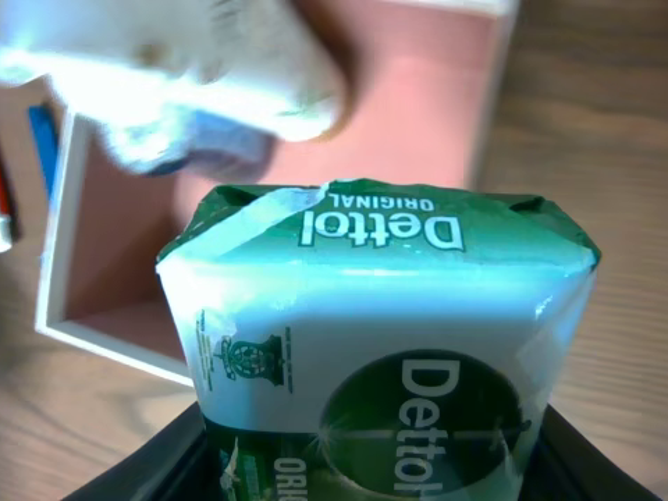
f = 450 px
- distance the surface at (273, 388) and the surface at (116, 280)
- 245 millimetres.
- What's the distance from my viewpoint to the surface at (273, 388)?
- 61 millimetres.
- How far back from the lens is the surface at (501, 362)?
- 57 millimetres.
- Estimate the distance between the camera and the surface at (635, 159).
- 239 millimetres.
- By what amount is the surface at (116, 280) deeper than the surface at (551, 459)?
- 212 millimetres.
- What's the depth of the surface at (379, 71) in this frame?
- 272 millimetres.
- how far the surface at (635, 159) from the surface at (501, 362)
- 243 millimetres.
